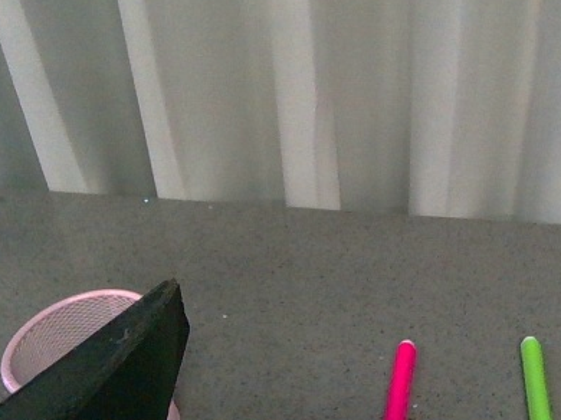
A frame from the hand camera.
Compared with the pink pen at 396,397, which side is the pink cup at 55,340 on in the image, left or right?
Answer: left
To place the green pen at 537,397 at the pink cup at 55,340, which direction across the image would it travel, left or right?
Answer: left
